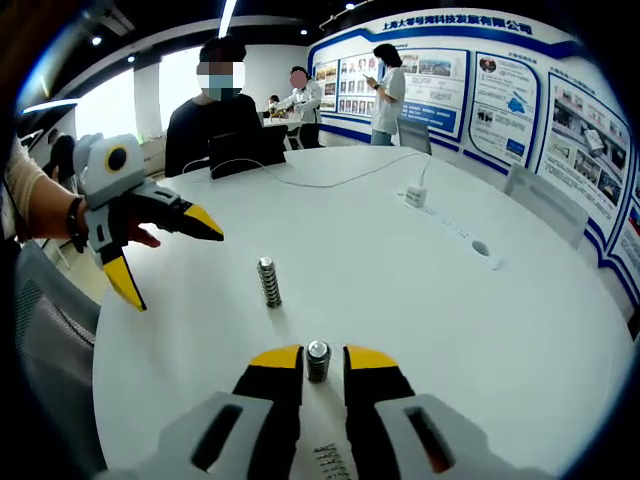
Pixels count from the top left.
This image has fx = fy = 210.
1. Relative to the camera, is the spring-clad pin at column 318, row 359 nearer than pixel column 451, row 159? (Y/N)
Y.
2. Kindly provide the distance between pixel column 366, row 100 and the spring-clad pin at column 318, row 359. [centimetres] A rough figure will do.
323 centimetres.
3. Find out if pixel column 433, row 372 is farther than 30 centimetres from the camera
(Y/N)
N.
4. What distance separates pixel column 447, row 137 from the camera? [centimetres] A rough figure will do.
167 centimetres.
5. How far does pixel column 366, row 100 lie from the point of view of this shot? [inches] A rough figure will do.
96 inches.
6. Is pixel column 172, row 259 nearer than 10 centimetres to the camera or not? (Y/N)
N.
